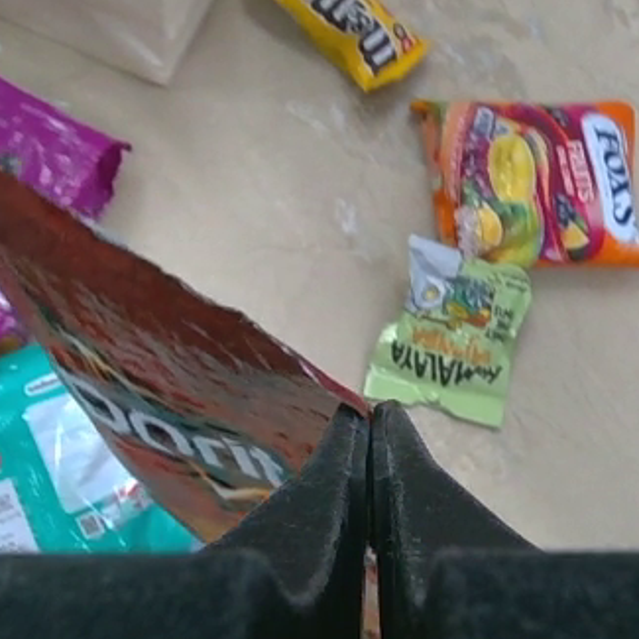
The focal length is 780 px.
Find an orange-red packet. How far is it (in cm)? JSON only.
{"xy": [531, 175], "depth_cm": 49.1}
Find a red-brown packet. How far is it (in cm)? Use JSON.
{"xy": [213, 411], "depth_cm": 18.6}
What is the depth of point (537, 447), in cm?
48.5
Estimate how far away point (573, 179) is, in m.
0.495
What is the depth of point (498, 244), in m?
0.480
